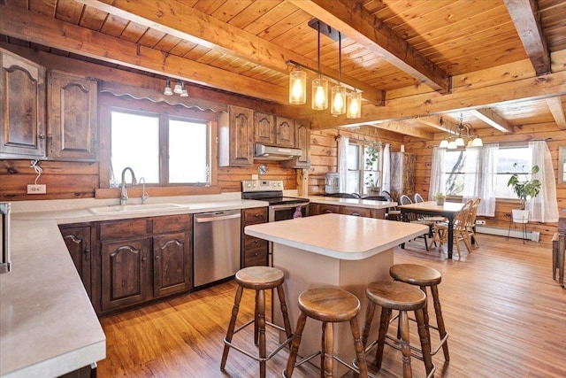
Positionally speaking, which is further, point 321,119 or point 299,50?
point 321,119

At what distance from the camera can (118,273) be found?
258 cm

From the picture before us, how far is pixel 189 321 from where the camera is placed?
8.11 feet

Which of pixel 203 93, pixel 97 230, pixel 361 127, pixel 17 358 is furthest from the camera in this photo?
pixel 361 127

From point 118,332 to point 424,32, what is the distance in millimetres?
3417

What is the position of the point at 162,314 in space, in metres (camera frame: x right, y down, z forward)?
(-1.10, 1.15, 2.61)

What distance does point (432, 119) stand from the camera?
5.54m

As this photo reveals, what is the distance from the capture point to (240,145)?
12.3 ft

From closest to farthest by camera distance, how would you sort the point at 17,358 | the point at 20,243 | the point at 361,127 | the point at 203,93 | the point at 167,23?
the point at 17,358
the point at 20,243
the point at 167,23
the point at 203,93
the point at 361,127

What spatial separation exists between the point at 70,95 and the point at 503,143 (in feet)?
25.4

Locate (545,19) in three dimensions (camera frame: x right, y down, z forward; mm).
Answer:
(1880, -1217, 2047)

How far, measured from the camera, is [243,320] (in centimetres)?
249

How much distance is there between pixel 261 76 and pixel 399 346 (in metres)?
3.02

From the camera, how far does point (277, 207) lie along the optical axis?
3.81 metres

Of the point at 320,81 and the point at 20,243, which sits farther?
the point at 320,81

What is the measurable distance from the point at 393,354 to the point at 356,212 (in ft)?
7.14

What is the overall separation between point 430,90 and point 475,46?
914mm

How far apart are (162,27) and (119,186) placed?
1.84 metres

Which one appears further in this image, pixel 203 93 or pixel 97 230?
pixel 203 93

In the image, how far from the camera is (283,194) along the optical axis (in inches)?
187

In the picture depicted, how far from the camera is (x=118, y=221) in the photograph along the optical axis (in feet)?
8.38

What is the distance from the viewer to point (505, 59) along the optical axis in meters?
2.76

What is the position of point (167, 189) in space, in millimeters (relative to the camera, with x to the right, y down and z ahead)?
(-1383, 0, 3422)
